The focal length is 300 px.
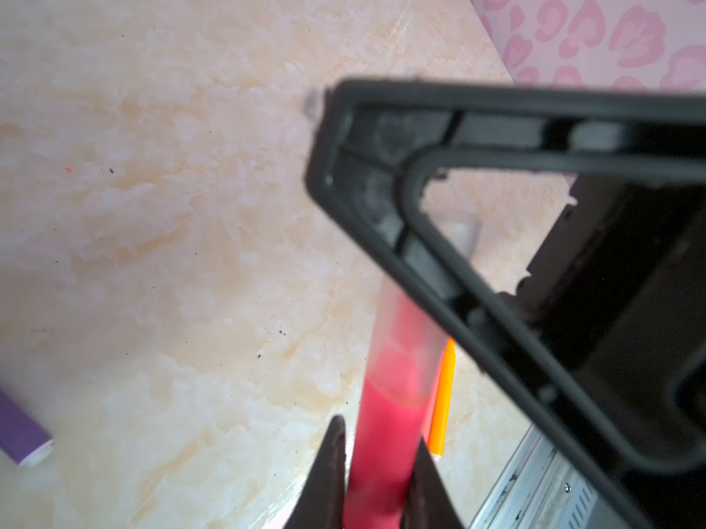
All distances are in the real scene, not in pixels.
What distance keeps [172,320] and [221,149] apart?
0.488 ft

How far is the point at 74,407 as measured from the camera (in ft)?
0.65

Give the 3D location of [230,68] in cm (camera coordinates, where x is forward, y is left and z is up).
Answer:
(30.9, 12.3, 18.6)

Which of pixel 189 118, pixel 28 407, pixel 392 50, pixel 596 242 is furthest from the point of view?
pixel 392 50

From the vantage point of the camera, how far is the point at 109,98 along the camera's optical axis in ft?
0.84

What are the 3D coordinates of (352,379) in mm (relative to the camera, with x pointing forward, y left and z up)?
(278, 0, -101)

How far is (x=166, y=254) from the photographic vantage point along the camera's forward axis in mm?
242

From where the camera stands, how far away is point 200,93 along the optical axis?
11.39 inches

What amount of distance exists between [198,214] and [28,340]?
12.8cm

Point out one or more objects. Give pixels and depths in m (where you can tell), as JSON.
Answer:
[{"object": "clear pen cap", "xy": [404, 329]}, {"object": "pink-red pen", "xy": [388, 412], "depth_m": 0.064}]

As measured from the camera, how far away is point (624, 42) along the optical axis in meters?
0.47

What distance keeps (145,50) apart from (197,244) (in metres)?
0.18

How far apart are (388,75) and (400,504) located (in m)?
0.46

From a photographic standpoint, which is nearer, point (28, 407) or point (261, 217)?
point (28, 407)

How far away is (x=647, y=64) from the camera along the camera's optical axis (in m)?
0.46

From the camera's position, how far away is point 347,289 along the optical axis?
0.30 m

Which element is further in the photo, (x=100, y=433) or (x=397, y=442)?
(x=100, y=433)

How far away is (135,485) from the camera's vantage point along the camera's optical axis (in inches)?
7.86
